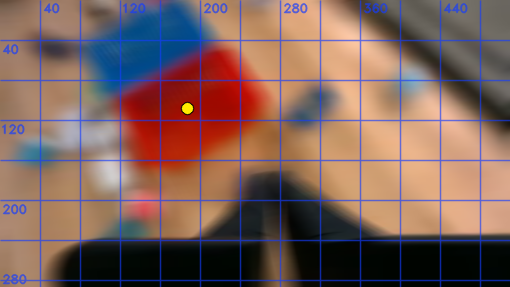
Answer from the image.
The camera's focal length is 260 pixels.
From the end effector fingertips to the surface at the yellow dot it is 27.3 cm.
